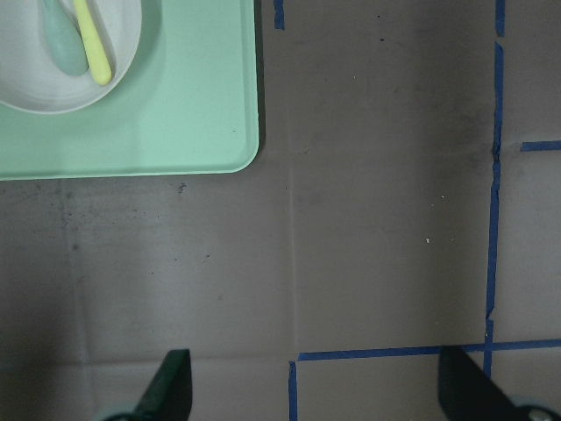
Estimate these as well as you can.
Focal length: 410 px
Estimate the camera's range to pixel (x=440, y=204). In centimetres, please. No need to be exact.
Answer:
46
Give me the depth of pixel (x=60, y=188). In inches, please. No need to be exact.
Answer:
18
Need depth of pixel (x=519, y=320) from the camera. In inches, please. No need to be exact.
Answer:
19
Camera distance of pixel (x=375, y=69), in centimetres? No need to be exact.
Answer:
44
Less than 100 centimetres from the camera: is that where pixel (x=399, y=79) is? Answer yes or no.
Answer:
Yes
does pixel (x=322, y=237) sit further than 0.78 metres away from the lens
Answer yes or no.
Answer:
No
